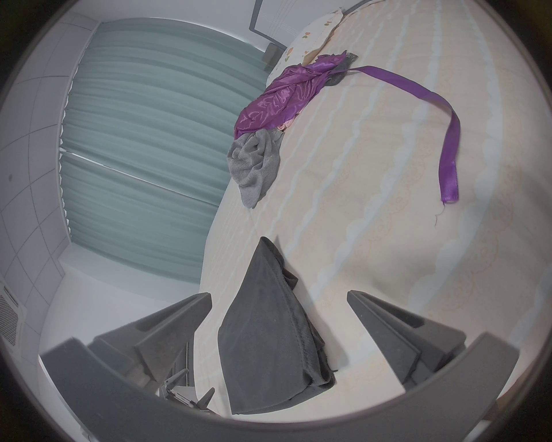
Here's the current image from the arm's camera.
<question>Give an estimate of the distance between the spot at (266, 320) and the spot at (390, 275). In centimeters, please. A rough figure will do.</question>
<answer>16 centimeters</answer>
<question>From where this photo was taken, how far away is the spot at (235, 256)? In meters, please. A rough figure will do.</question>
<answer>0.43 meters</answer>
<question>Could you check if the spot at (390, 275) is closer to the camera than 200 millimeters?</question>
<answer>yes</answer>
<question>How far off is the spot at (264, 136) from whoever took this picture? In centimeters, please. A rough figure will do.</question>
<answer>37 centimeters</answer>
